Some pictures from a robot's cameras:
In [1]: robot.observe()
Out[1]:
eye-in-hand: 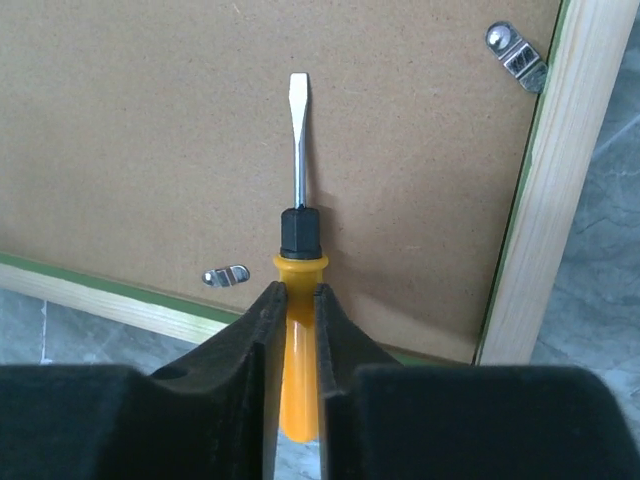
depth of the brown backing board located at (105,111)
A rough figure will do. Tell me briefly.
169 mm from the camera.
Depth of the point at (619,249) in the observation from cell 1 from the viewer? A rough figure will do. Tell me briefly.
About 138 mm from the camera.
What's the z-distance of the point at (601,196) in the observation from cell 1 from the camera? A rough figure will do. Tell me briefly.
About 135 mm.
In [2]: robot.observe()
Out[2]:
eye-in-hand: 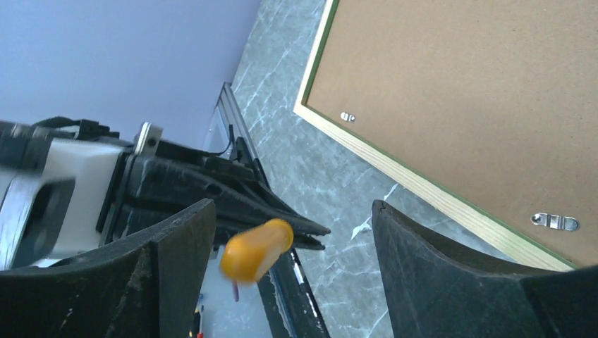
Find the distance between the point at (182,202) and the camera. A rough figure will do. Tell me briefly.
Roughly 176 mm from the viewpoint.
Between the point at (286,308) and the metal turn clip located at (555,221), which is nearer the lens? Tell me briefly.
I'd say the metal turn clip located at (555,221).
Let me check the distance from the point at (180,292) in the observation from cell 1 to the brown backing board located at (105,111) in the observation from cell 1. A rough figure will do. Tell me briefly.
Best guess: 81 mm.
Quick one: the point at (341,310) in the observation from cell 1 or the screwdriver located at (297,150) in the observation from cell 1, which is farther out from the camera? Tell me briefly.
The screwdriver located at (297,150) in the observation from cell 1.
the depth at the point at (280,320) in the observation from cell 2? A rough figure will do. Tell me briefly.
Maybe 439 mm.
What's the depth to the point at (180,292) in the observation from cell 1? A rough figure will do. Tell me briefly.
Roughly 192 mm from the viewpoint.
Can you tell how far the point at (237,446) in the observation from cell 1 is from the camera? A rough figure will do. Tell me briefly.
Around 65 mm.
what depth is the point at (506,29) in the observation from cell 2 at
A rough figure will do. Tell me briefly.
Close to 213 mm.
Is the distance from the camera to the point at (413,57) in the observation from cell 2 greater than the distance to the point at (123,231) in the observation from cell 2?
Yep.
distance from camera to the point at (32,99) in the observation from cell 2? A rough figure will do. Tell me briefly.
Roughly 602 mm from the viewpoint.
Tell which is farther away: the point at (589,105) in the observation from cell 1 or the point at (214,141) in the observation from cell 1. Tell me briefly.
That would be the point at (214,141) in the observation from cell 1.
